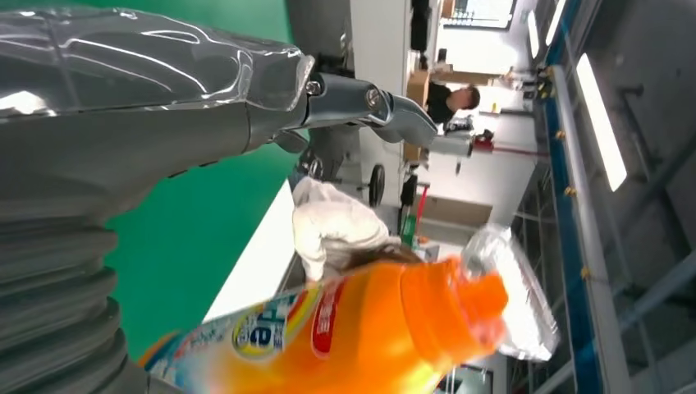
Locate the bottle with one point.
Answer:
(362,329)

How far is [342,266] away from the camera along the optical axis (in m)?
1.045
